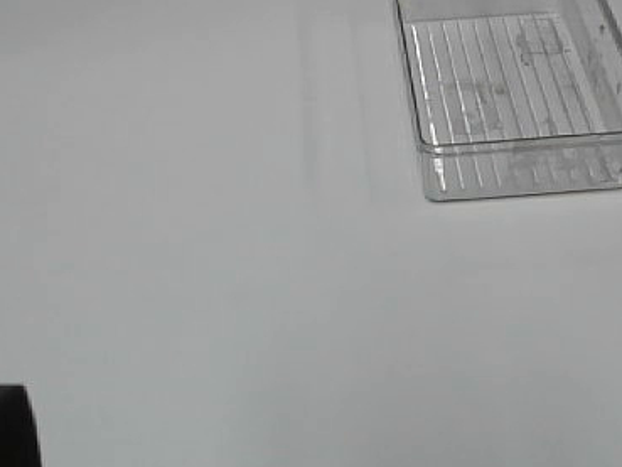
(1) How much distance separates the camera from the spot at pixel <27, 223>? A rough figure will do.
Solution: Roughly 19 inches
(2) Compute the depth of the spot at pixel <356, 198> in camera coordinates. A rough figure will do.
Solution: Roughly 19 inches
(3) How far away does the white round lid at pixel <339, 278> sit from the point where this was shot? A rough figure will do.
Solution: This photo doesn't show any white round lid.
(4) Find the counter and give the pixel.
Solution: <253, 324>
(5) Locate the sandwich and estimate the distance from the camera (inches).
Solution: I don't see any sandwich in this image.
